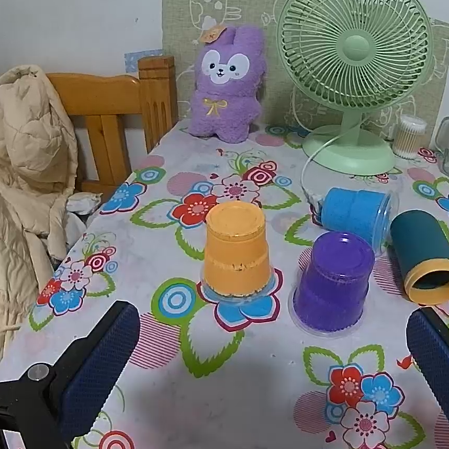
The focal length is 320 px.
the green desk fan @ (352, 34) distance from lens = 35.7 cm
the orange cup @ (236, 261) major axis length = 9.0 cm
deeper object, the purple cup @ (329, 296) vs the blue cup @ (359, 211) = the blue cup
